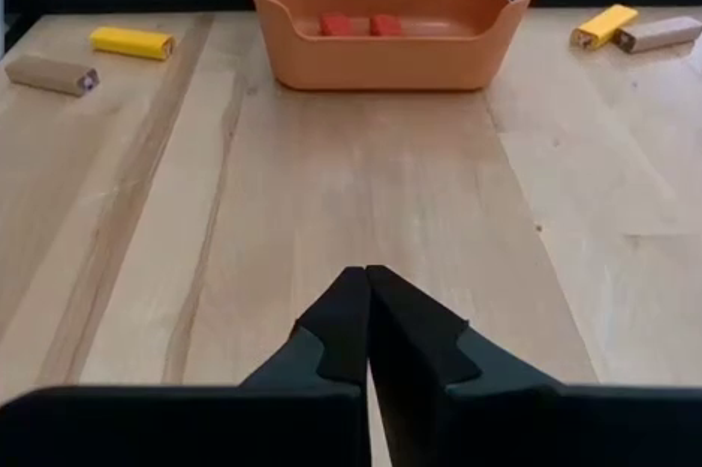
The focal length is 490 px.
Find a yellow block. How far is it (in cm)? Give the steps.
Pixel: (132, 42)
Endpoints: (90, 37), (172, 47)
Span in pixels = √((172 - 90)² + (47 - 37)²) = 83 px
Physical span ≈ 7.6 cm
Depth = focal length · physical span / span in pixels = 490 · 7.6 / 83 = 44.9 cm
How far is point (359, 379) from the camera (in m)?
0.060
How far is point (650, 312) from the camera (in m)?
0.236
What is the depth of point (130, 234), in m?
0.280
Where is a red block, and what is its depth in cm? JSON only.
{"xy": [385, 24], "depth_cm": 43.6}
